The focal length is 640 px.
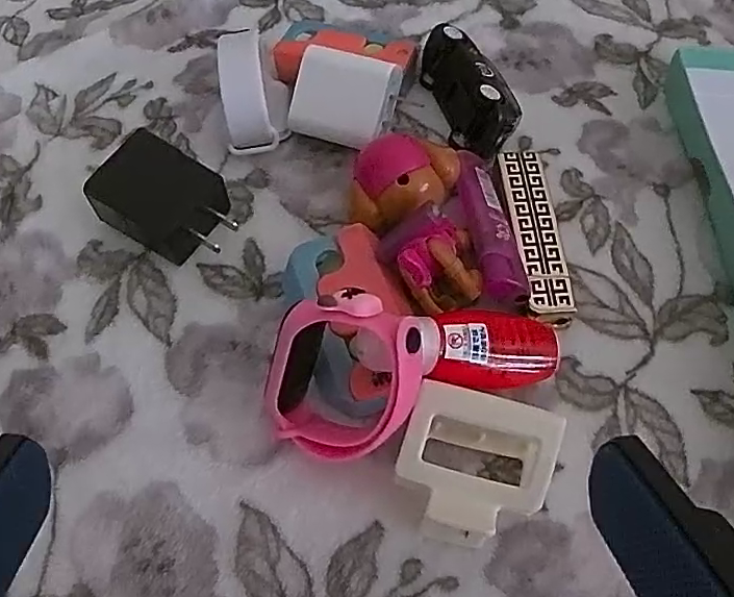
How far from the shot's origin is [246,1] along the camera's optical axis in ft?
1.163

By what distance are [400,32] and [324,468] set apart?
0.239 metres

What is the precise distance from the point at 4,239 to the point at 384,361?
204 millimetres

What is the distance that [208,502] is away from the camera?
0.223m

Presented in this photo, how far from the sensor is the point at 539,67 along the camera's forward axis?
321 mm

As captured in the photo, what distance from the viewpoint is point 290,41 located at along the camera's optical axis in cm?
30.9

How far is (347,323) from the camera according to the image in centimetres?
19.8

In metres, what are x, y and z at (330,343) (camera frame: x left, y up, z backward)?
(0.013, -0.016, -0.232)

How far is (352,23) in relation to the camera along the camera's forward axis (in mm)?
343

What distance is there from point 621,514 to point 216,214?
21.6cm

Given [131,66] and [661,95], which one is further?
[131,66]

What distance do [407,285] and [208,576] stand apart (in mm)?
131

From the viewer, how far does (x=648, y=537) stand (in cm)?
9.1

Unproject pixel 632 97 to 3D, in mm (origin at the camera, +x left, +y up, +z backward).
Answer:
(-143, 104, -309)

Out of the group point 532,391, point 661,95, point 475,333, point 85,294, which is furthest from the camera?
point 661,95

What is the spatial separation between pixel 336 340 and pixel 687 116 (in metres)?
0.202

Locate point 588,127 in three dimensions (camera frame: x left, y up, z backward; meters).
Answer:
(-0.112, 0.084, -0.300)

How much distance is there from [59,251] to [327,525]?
177mm

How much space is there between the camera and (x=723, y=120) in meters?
0.296

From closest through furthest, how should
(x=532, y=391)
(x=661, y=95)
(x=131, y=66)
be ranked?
(x=532, y=391) < (x=661, y=95) < (x=131, y=66)

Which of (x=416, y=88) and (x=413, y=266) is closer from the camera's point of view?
(x=413, y=266)

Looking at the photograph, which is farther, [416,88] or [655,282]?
[416,88]

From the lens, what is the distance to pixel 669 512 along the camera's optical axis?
0.087 meters
